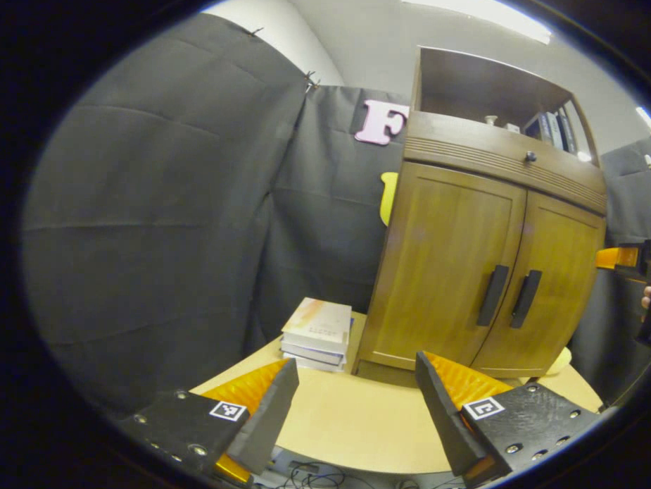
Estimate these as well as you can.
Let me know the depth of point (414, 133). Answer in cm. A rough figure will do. About 42 cm.
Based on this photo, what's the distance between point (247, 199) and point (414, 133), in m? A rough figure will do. approx 0.70 m
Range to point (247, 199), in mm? Roughly 880 mm from the viewpoint.
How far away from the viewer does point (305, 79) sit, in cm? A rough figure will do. Around 101 cm.
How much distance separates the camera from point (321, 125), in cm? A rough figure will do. It's roughly 104 cm from the lens.
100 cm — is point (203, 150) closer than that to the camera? Yes
